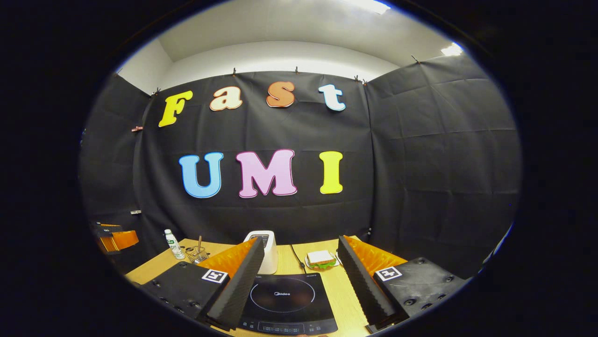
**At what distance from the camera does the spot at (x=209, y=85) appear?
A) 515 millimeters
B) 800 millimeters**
B

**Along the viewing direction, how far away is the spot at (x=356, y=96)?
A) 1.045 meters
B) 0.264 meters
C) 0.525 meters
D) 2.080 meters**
A

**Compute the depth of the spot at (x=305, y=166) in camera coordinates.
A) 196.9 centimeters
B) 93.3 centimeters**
B

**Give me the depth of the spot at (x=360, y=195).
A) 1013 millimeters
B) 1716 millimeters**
A

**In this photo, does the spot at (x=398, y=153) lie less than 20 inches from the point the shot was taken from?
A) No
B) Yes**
A

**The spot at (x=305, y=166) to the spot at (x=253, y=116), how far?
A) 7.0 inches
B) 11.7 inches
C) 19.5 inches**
C

